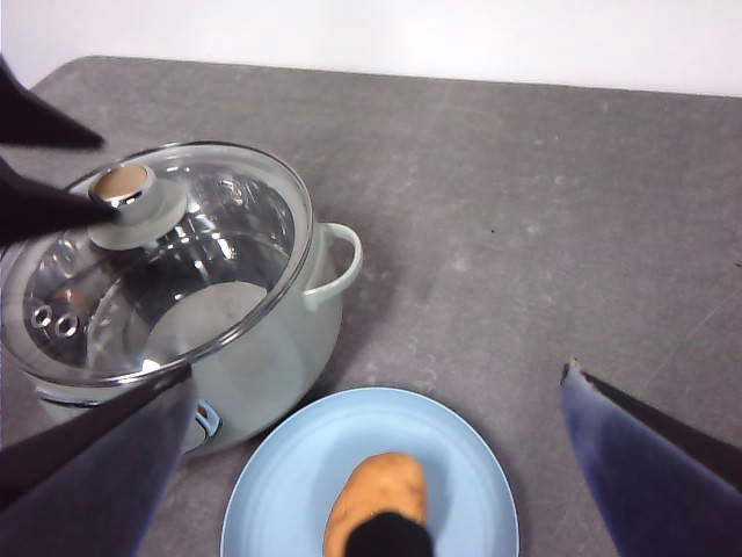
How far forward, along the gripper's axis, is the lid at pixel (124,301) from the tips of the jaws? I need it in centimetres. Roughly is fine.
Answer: 32
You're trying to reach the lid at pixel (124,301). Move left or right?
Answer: left
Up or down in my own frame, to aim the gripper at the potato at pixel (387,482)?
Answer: down
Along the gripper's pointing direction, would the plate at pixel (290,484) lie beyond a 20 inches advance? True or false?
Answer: False
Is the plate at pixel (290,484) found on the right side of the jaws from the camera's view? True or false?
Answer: False
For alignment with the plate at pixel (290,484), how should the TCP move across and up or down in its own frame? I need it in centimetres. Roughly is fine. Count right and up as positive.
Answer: (-7, -22)
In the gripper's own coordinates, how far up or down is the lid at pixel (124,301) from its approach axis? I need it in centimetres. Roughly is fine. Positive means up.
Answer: -12
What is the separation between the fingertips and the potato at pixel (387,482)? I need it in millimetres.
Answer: 230
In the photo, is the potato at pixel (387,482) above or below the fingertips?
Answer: Below
